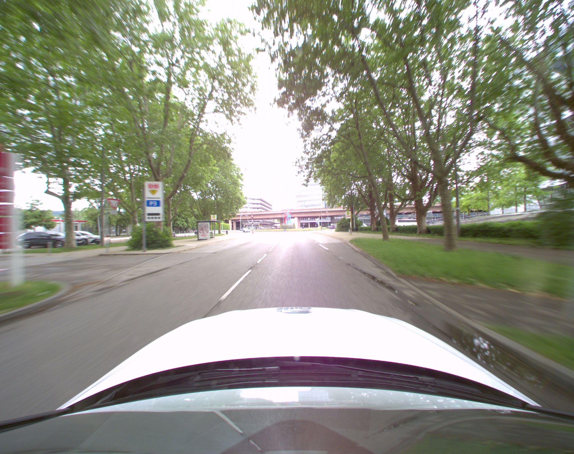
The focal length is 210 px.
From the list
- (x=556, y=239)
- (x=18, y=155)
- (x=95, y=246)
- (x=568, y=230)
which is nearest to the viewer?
(x=18, y=155)

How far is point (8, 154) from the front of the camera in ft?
19.4

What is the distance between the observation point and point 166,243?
17.5m

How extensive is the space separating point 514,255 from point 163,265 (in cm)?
1491

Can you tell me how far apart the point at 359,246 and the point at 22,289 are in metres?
13.7

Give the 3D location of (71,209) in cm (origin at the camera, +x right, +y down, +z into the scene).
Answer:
(-1774, -128, 1734)

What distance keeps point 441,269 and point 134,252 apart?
56.0 ft

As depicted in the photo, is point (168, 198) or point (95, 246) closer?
point (168, 198)

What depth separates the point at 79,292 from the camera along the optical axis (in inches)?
224

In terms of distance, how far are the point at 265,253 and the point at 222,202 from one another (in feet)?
108

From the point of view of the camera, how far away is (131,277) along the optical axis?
7600mm

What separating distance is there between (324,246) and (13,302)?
1567cm

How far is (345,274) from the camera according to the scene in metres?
6.97

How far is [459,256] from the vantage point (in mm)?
7672

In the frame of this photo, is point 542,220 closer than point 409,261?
No

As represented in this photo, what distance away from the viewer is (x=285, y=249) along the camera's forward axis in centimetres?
1465

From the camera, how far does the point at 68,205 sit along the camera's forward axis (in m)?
17.2

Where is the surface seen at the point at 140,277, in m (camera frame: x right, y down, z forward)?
(-5.42, 1.83, 7.75)

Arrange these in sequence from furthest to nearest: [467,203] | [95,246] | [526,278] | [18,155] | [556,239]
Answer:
[467,203], [95,246], [556,239], [18,155], [526,278]

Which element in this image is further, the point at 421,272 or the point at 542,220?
the point at 542,220

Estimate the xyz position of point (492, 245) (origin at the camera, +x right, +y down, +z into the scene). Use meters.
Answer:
(11.90, 1.17, 12.69)

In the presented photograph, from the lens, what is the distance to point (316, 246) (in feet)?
58.0

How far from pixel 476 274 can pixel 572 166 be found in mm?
11240
